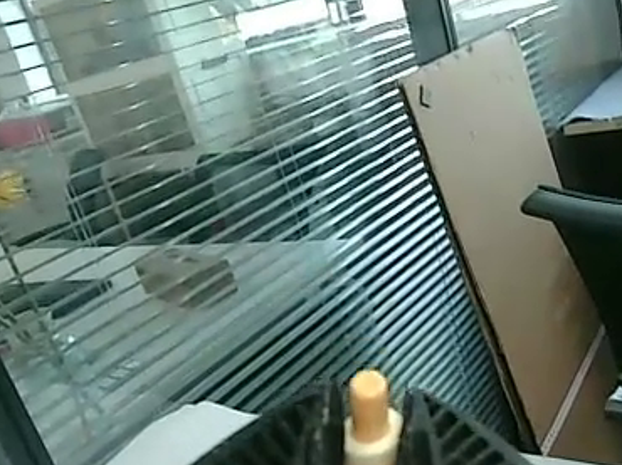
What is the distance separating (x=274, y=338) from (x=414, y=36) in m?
0.516

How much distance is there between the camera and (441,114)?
1084 mm

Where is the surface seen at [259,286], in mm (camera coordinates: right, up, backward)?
(-64, -67, -957)

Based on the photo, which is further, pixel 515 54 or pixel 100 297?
pixel 515 54

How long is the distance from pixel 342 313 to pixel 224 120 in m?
0.315

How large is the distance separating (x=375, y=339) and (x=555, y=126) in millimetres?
601

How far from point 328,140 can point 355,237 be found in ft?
0.464

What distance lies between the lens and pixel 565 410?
1242 millimetres

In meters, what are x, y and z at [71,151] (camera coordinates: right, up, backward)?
(-0.233, 0.078, -0.787)

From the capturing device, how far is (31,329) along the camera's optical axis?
29.70 inches

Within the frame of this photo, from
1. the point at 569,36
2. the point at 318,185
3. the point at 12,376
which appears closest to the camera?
the point at 12,376

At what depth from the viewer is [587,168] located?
144.3 centimetres

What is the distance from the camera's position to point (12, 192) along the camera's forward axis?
0.746 meters

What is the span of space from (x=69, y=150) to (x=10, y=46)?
0.105 meters

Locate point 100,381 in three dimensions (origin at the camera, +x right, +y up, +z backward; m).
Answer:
(-0.216, -0.155, -0.804)

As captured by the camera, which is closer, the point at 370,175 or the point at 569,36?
the point at 370,175

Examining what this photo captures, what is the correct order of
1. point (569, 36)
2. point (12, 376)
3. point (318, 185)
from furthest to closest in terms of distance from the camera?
point (569, 36) → point (318, 185) → point (12, 376)

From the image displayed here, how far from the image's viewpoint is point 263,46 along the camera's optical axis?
95.8 centimetres

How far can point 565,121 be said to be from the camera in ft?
4.668

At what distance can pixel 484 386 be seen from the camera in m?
1.264

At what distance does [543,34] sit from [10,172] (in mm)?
1003

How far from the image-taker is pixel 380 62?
3.626 feet

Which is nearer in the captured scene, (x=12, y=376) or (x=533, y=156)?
(x=12, y=376)
